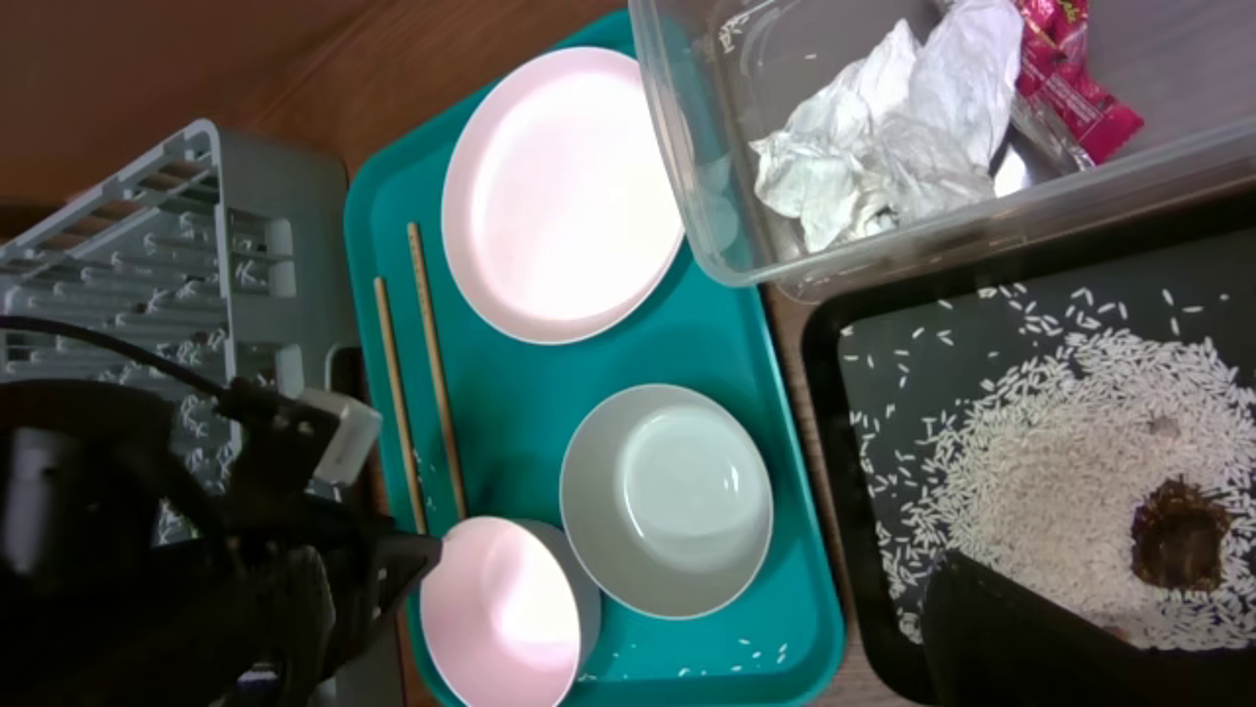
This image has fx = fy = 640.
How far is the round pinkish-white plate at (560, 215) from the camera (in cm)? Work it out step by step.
Physical size ≈ 18.4 cm
Opposite edges: (516, 68), (591, 335)
Size in pixels = √((591 − 516)² + (335 − 68)²) = 277 px
Depth = focal length × physical size ÷ size in pixels = 640 × 18.4 ÷ 277 = 42.5 cm
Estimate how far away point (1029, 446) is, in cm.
28.6
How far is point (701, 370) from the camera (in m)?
0.365
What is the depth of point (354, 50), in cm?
52.9
